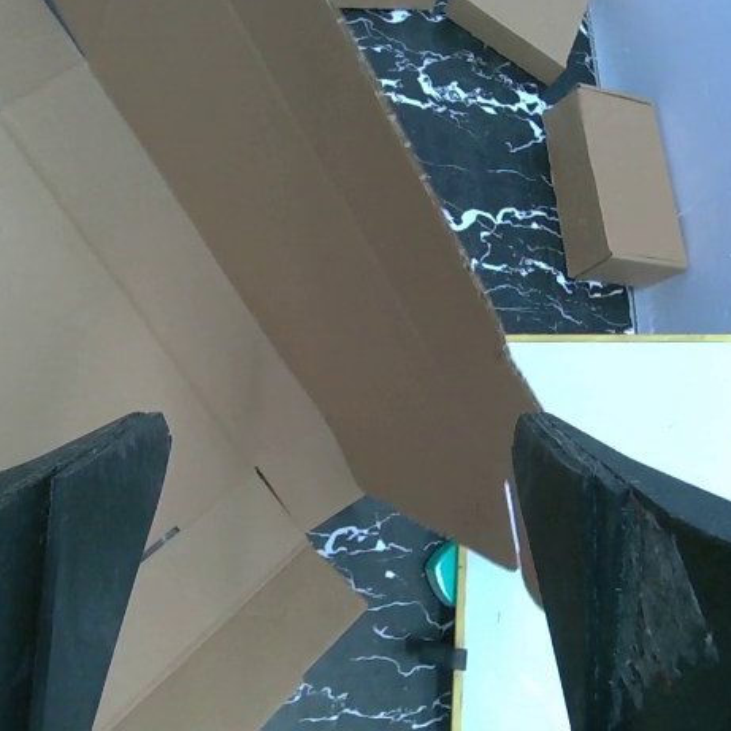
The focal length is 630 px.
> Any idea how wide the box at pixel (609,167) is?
0.107m
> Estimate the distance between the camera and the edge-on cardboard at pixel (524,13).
0.619m
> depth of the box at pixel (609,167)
0.571m
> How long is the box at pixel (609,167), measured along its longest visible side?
0.189m
